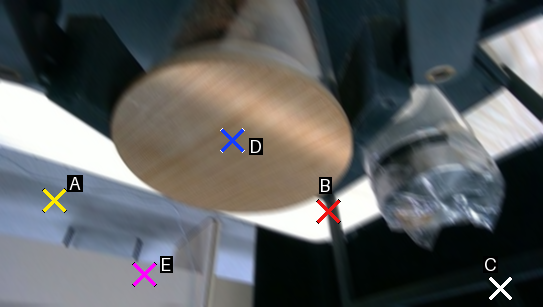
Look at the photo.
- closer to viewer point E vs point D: point D
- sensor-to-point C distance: 16.9 cm
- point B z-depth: 31.8 cm
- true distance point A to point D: 193.4 cm
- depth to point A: 155.0 cm
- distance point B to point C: 16.8 cm
